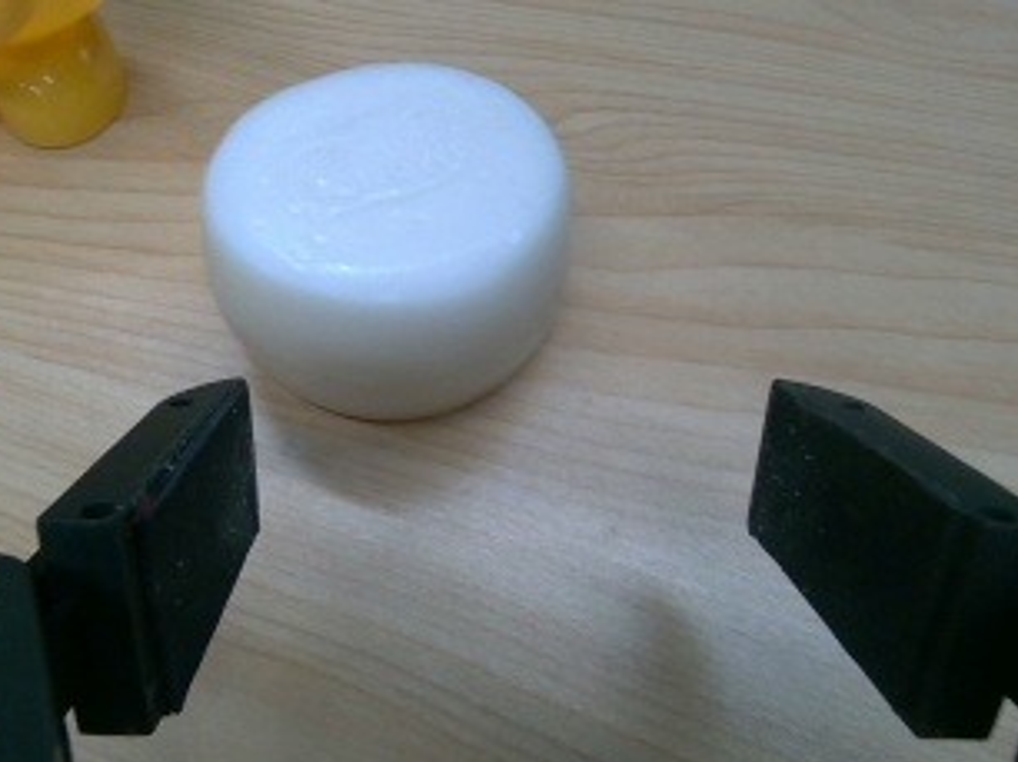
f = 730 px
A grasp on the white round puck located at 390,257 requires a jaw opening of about 6 centimeters.
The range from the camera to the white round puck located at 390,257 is 11 centimeters.
